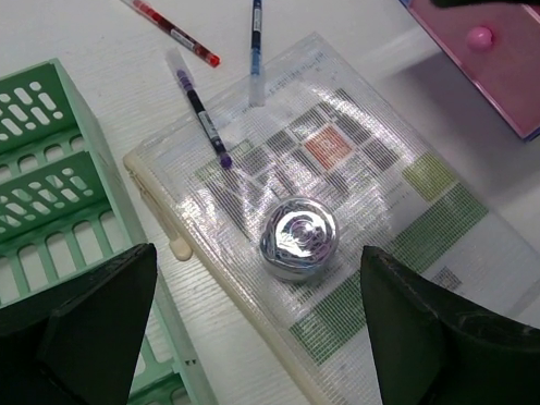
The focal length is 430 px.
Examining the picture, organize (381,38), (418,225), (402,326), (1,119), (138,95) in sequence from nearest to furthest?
1. (402,326)
2. (1,119)
3. (418,225)
4. (138,95)
5. (381,38)

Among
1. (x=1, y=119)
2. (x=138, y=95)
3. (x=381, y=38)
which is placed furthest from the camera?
(x=381, y=38)

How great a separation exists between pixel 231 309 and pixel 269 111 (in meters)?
0.188

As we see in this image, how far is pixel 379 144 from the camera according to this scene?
40.6cm

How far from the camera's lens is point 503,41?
32.1cm

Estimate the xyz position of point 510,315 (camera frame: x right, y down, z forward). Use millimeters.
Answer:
(203, 95, 357)

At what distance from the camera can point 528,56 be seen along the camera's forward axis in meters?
0.307

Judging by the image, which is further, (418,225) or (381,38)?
(381,38)

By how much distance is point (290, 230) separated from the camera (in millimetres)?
325

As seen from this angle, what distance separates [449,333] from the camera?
0.245 ft

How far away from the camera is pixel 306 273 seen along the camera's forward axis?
0.327 metres

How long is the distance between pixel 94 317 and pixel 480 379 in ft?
0.268

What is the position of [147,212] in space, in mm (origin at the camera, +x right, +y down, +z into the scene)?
(-107, 9, 373)

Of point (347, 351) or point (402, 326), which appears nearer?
point (402, 326)

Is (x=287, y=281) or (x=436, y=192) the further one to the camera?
(x=436, y=192)

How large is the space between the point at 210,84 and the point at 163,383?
0.899 ft

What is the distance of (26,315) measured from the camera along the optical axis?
0.277 ft

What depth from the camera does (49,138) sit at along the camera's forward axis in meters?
0.378

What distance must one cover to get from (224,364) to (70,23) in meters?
0.369

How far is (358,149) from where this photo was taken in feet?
1.323

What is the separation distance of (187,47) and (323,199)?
208 millimetres

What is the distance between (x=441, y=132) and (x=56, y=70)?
342 mm

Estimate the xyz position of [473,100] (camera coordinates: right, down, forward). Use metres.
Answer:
(0.206, -0.103, 0.432)
